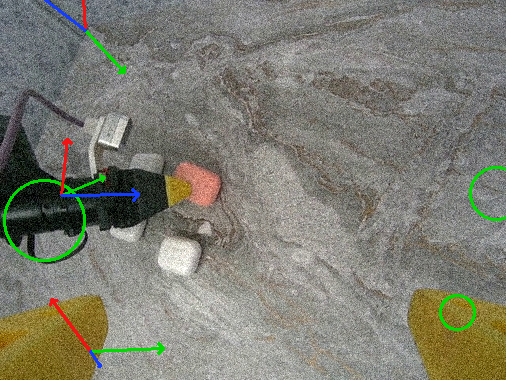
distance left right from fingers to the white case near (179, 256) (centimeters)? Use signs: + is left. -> 9.0
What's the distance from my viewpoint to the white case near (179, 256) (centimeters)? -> 37.6
